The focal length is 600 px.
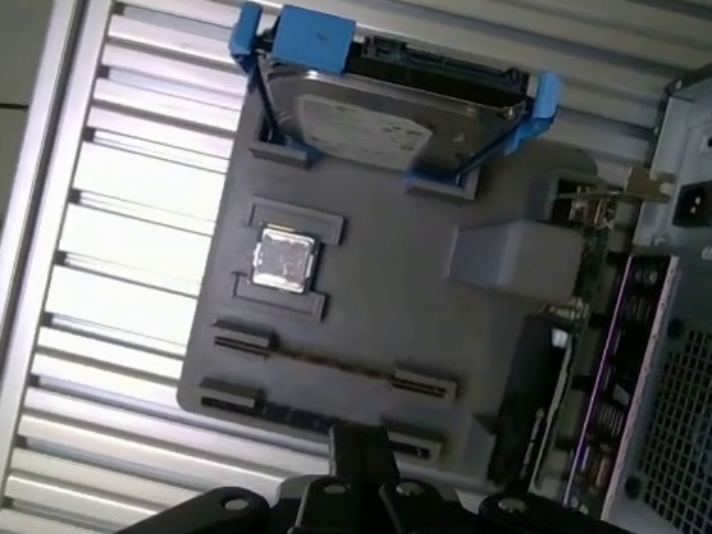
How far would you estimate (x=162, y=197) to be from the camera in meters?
0.36

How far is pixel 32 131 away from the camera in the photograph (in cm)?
35.1

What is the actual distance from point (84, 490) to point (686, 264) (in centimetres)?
36.8

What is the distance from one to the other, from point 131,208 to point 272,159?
0.10m

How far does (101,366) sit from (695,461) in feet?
1.05

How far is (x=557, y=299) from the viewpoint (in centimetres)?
23.0

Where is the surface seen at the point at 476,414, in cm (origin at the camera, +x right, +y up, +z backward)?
(7.1, -8.8, -36.5)

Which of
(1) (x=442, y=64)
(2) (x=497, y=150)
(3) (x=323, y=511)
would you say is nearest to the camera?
(3) (x=323, y=511)

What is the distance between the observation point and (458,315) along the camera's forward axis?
0.36 m

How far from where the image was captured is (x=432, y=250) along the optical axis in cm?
36.2

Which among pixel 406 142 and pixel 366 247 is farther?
pixel 366 247

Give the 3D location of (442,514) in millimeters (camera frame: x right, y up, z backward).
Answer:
(15, -42, -103)

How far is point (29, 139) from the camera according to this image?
13.82 inches

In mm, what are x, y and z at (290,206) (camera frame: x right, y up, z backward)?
(-38, 35, -347)

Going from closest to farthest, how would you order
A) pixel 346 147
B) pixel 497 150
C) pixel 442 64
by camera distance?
pixel 442 64
pixel 497 150
pixel 346 147

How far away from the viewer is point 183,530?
9.5cm

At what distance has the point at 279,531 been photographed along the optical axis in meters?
0.11

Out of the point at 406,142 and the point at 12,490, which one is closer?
the point at 406,142

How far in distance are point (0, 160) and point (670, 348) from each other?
46.52 inches

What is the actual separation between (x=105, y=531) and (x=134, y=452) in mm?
54

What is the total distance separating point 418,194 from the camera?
35.5cm

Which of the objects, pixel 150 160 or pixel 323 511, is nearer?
pixel 323 511

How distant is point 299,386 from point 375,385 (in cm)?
4.5
